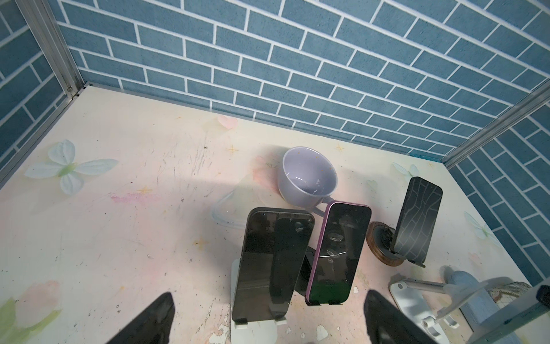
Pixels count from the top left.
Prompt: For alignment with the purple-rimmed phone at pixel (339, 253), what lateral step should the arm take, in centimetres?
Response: right: 10.5cm

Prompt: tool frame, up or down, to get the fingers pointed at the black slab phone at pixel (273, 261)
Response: down

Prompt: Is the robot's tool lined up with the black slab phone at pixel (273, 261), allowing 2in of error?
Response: no

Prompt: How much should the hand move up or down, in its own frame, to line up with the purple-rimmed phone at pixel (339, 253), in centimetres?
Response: down: 11.3cm

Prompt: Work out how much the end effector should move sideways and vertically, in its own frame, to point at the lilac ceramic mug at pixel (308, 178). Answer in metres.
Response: right: 0.097m, then down: 0.091m

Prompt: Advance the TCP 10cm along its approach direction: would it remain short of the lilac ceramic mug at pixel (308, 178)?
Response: yes

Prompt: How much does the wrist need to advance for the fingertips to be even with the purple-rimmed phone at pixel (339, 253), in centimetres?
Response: 14.5cm

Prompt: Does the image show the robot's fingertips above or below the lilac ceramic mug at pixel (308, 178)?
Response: below

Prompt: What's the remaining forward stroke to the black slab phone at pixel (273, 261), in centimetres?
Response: 9.3cm

